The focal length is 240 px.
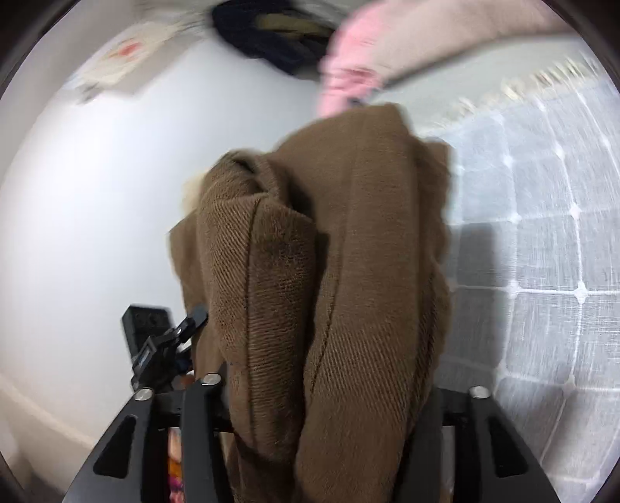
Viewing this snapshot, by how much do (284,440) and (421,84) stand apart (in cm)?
57.2

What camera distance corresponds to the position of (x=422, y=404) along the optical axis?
0.205 ft

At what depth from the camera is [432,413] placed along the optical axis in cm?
6.0

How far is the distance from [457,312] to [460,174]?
0.165 m

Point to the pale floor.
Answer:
[97, 193]

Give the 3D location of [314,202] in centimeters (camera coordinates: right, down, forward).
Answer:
(0.2, -2.6, 9.0)

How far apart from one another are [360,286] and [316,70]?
1.868 m

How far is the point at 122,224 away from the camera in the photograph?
2.990 ft

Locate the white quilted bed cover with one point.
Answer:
[542, 232]

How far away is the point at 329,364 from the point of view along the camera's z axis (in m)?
0.063

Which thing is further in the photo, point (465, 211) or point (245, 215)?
point (465, 211)

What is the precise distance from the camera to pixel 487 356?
140 mm

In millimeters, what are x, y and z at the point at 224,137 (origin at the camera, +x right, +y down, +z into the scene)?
(-494, -759, 1151)

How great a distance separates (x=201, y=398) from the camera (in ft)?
0.229

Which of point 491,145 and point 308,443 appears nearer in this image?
point 308,443

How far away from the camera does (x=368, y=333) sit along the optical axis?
61 millimetres

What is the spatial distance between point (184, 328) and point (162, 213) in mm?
1070

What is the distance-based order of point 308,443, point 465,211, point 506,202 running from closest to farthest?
point 308,443 < point 506,202 < point 465,211

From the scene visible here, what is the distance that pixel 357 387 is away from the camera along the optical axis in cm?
5.8
